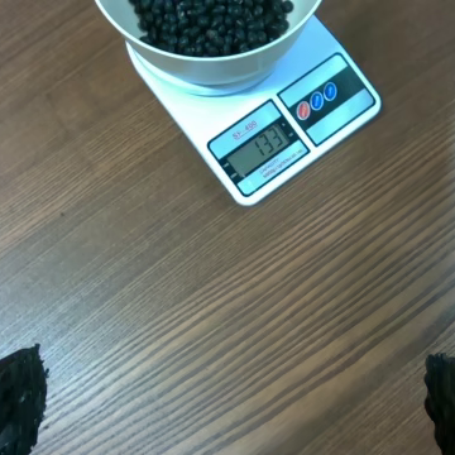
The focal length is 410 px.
The side-to-side move that centers the gripper on the scale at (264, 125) is 15mm to the right.
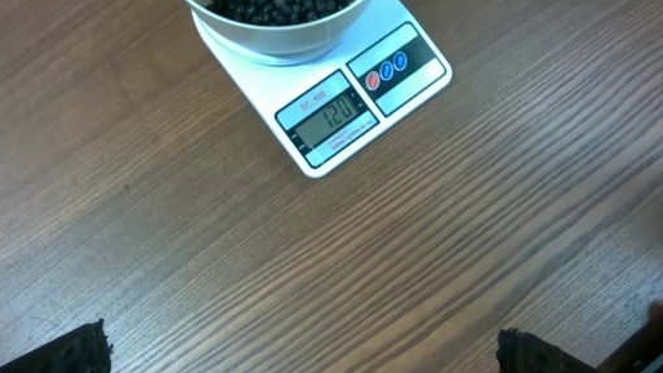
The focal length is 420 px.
The side-to-side move that centers the gripper on the scale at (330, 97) is 13mm to the right.
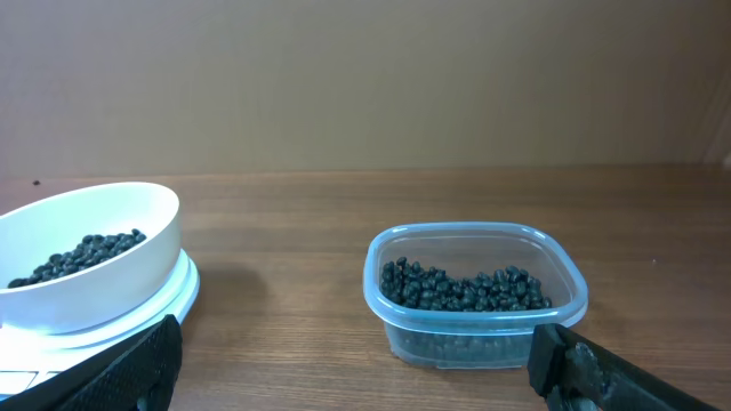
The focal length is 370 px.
The side-to-side move that centers the gripper on the bowl at (438, 338) is 54mm to the right.
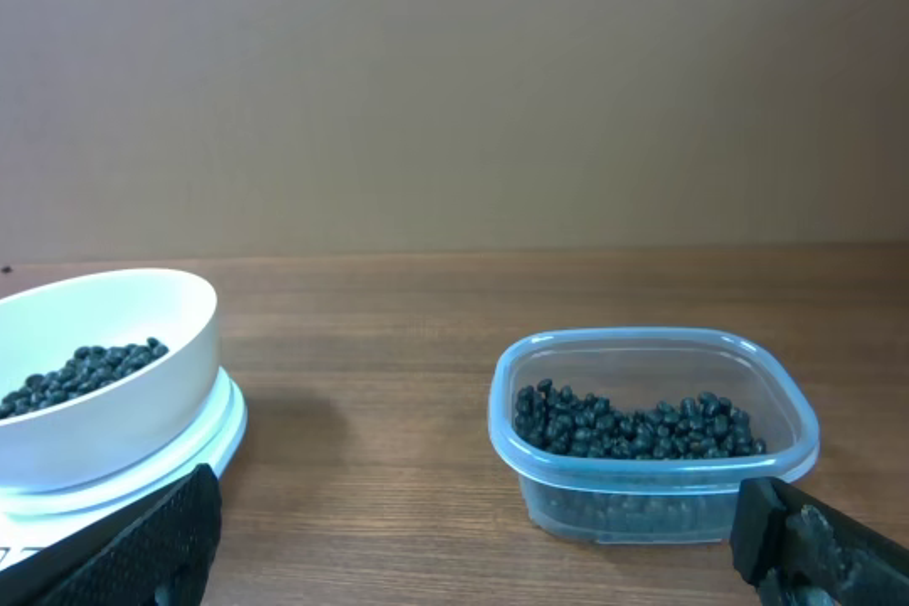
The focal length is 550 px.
The side-to-side move that centers the gripper on the bowl at (41, 451) is 214mm to the left.
